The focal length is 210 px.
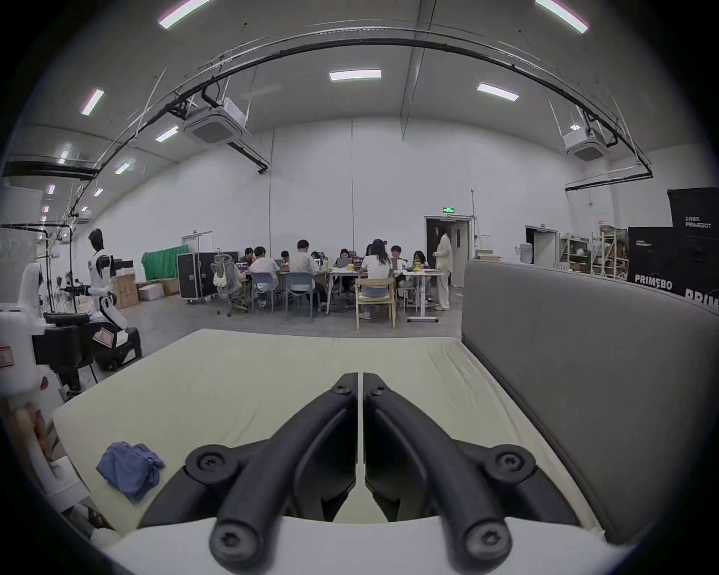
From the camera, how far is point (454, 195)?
5.66 meters

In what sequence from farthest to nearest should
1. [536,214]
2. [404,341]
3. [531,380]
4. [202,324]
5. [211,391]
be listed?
[536,214] → [202,324] → [404,341] → [211,391] → [531,380]

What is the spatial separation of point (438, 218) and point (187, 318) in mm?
6768

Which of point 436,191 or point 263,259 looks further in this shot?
point 436,191

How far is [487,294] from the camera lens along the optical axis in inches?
36.38

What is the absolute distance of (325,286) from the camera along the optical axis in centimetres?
386.4

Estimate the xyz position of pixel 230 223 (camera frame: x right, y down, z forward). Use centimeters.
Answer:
(-431.5, -216.5, 613.3)

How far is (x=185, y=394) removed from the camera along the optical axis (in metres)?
0.64

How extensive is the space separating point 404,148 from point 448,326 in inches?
214.27

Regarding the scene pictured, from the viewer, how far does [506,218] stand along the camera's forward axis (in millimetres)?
5640

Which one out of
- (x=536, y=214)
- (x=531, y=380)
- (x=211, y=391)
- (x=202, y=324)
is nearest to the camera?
(x=531, y=380)

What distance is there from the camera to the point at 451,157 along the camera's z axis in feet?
17.88

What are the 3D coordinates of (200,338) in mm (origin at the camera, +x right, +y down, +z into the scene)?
(-1172, 372, 1260)

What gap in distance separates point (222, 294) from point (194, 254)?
1846 mm

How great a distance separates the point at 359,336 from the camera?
8.893ft

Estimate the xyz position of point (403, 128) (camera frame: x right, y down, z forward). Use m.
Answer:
(1.317, -4.747, 5.132)

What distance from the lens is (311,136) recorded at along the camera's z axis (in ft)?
18.27

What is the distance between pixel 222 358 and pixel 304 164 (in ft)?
20.93

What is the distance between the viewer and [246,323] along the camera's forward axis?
124.39 inches

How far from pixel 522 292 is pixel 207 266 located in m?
6.13

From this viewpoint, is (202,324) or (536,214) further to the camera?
(536,214)

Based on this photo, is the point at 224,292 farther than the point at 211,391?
Yes

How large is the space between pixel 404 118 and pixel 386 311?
5589 mm
